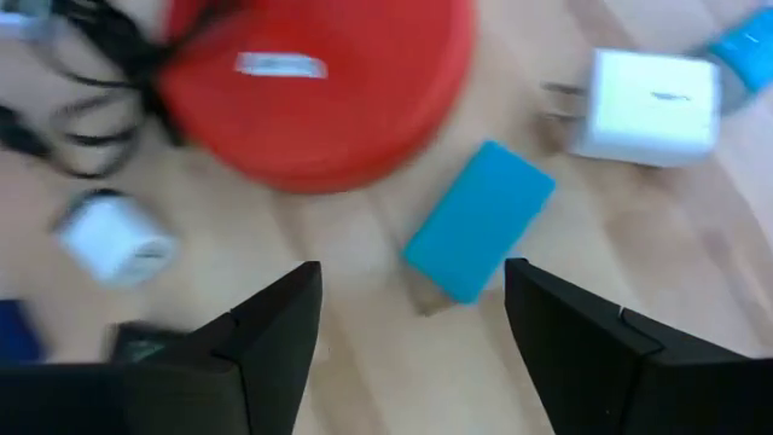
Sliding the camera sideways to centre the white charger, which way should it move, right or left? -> Right
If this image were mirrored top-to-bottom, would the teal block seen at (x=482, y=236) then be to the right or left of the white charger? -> Left
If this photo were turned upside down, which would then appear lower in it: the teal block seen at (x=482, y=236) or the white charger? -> The white charger
